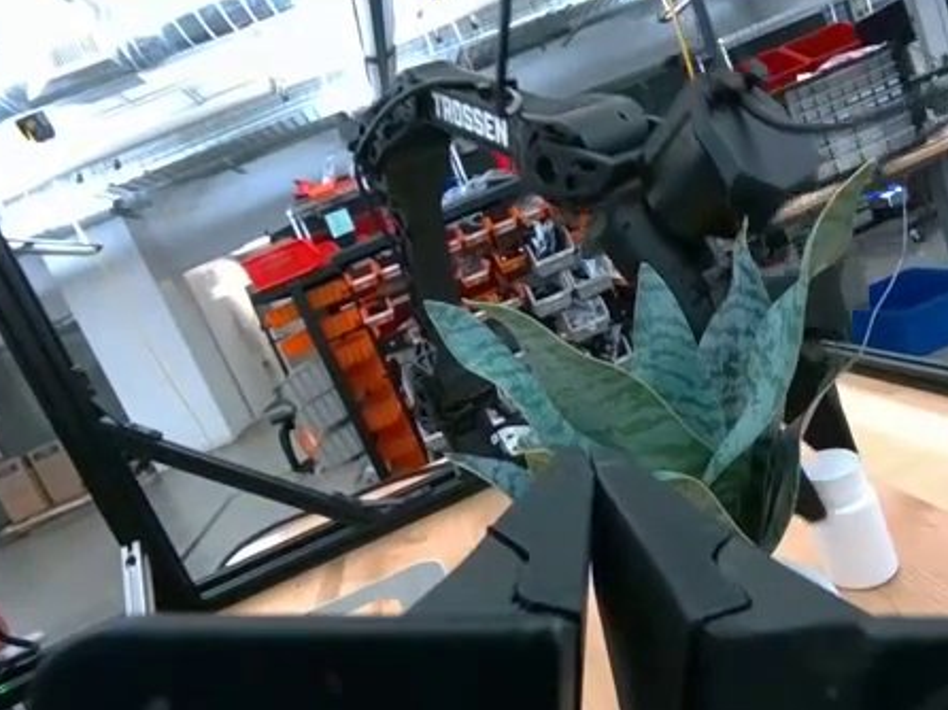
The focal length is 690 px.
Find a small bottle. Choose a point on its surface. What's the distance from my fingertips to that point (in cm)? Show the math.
Where the fingertips would meet: pixel (583, 474), depth: about 10.9 cm
Small bottle: pixel (855, 545), depth: about 38.6 cm
Forward = object depth - fingertip depth = 38.6 - 10.9 = 27.7 cm
Right of the fingertips: about 18.1 cm
Down from the fingertips: about 8.8 cm
Total distance = sqrt(forward^2 + right^2 + down^2) = sqrt(27.7^2 + 18.1^2 + 8.8^2) = 34.2 cm
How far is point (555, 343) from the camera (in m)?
0.231
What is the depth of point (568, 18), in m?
4.910
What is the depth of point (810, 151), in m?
0.360
